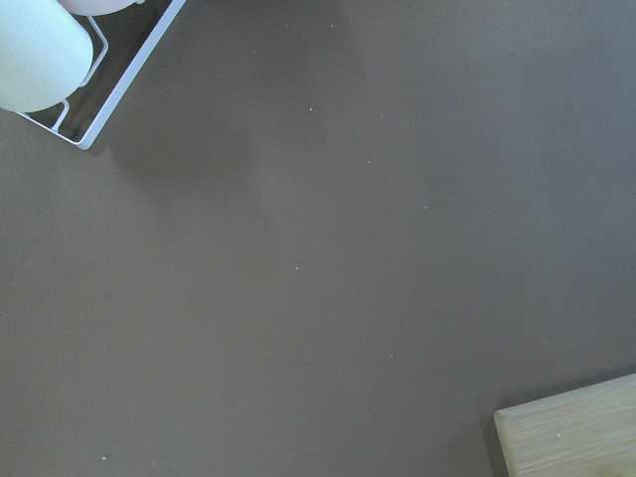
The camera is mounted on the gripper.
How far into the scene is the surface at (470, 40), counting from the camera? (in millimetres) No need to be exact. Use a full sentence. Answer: From the lens, the surface at (470, 40) is about 402mm away.
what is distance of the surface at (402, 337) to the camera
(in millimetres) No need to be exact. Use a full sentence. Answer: The distance between the camera and the surface at (402, 337) comes out to 369mm.
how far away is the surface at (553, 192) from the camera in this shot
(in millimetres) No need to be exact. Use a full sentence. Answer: The camera is separated from the surface at (553, 192) by 386mm.
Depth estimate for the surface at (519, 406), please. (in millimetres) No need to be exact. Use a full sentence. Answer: From the viewpoint of this photo, the surface at (519, 406) is 356mm away.
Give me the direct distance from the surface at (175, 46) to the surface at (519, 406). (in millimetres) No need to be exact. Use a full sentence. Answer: Between the surface at (175, 46) and the surface at (519, 406), the distance is 406mm.
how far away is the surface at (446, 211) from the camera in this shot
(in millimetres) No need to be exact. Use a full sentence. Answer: The surface at (446, 211) is at a depth of 382mm.
